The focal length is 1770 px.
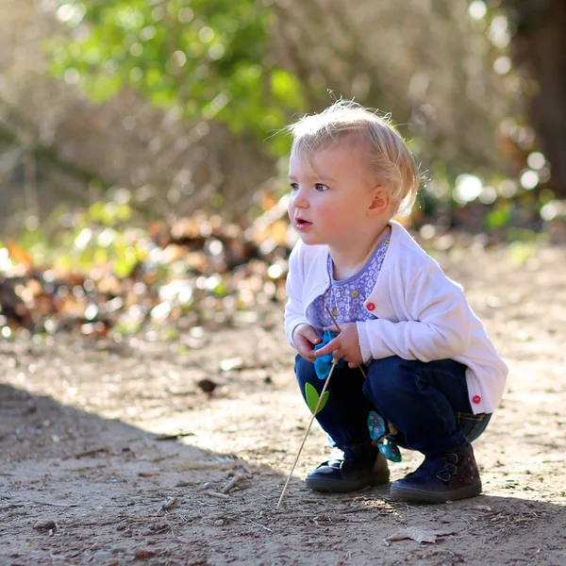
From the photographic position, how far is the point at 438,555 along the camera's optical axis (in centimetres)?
397

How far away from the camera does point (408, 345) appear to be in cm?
458

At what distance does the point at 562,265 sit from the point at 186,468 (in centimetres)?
757

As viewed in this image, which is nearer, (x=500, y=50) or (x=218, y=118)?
(x=218, y=118)

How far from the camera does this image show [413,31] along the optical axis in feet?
76.0

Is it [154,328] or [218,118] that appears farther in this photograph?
[218,118]

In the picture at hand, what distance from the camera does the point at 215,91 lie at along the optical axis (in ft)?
51.7

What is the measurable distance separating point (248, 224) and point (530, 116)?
5.02 meters

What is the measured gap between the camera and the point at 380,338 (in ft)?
15.3

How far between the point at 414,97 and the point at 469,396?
671 inches

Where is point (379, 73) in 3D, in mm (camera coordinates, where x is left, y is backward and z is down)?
(-1076, -19703, -2335)

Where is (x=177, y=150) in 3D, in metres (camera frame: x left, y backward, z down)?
(1.07, -18.02, -1.35)

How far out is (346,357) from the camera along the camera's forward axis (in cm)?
472

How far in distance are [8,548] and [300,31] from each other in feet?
43.8

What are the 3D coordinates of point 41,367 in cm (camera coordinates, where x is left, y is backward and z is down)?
(115, -842, 40)

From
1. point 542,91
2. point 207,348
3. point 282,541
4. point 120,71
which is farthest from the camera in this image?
point 542,91

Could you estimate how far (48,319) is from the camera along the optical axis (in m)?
10.4

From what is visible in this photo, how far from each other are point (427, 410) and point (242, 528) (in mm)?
623

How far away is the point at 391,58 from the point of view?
76.8 feet

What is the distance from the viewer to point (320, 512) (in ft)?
15.4

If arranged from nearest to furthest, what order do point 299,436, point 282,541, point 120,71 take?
point 282,541
point 299,436
point 120,71

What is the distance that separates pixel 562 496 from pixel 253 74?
1106 cm

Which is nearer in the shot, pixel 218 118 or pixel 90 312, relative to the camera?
pixel 90 312
